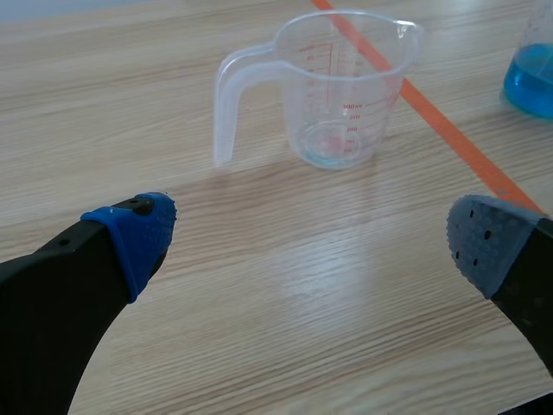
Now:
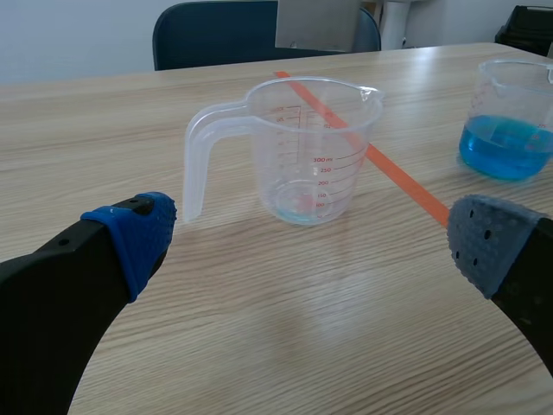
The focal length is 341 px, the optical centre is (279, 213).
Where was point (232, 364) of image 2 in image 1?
[263, 297]
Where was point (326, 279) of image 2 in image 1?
[350, 223]
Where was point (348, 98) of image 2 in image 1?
[383, 34]
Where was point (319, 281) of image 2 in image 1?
[344, 224]
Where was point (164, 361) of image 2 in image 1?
[204, 293]
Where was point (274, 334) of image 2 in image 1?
[300, 272]
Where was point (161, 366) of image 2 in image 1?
[202, 296]
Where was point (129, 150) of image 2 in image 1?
[159, 89]
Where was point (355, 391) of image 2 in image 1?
[371, 324]
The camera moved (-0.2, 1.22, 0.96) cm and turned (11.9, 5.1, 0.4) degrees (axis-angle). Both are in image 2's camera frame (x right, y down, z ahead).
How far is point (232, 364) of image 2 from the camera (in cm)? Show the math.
Match in image 1: (263, 297)
Lens distortion: small
Without the rotation = (263, 297) rotated by (-11.9, -5.1, -0.4) degrees = (231, 379)
Shift in y = 379 − 364 = 15 px
Pixels from centre = 379 − 213 = 166 px
Depth = (focal length × move down − pixels from centre × move ahead) / shift = (341 × 1.22 − 166 × 0.96) / 15 = (416.02 − 159.36) / 15 = 256.66 / 15 = 17.1 cm
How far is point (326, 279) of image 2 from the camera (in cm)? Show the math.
Match in image 1: (350, 223)
Lens distortion: small
Without the rotation = (350, 223) rotated by (-11.9, -5.1, -0.4) degrees = (321, 294)
Shift in y = 294 − 279 = 15 px
Pixels from centre = 294 − 213 = 81 px
Depth = (focal length × move down − pixels from centre × move ahead) / shift = (341 × 1.22 − 81 × 0.96) / 15 = (416.02 − 77.76) / 15 = 338.26 / 15 = 22.6 cm
